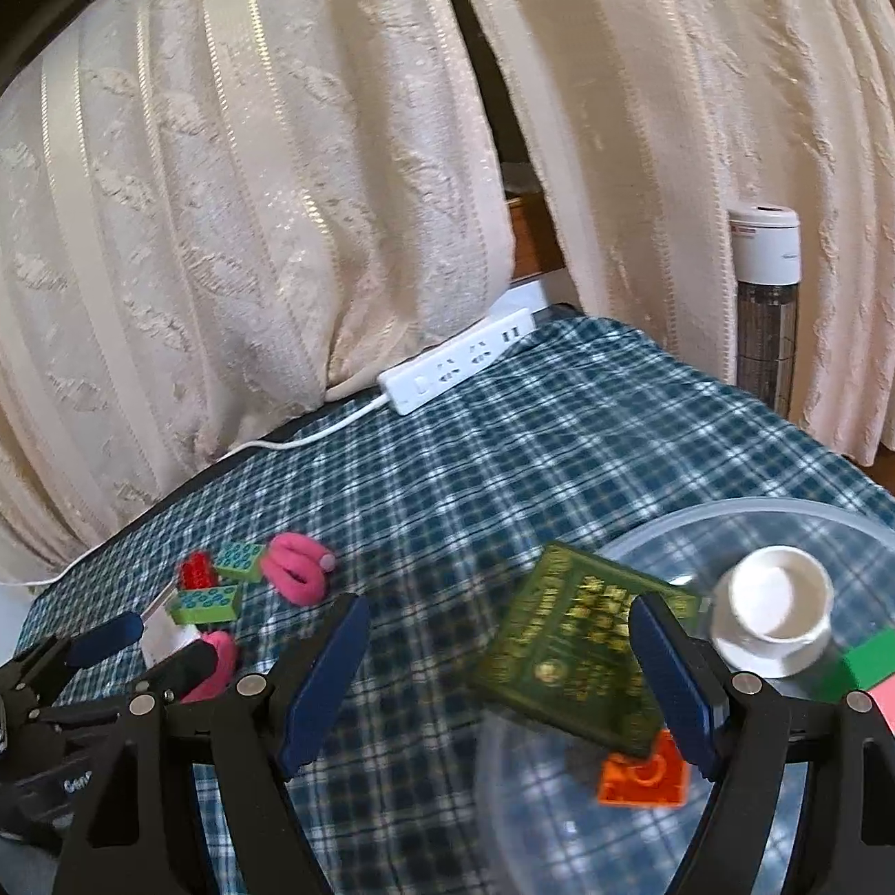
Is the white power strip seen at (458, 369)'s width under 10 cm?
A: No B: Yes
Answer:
B
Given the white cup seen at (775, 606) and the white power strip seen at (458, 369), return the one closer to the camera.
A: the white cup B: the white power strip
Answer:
A
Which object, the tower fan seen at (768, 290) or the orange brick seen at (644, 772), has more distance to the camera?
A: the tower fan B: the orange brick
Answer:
A
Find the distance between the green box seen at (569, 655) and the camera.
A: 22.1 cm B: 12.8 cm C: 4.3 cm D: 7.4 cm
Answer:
B
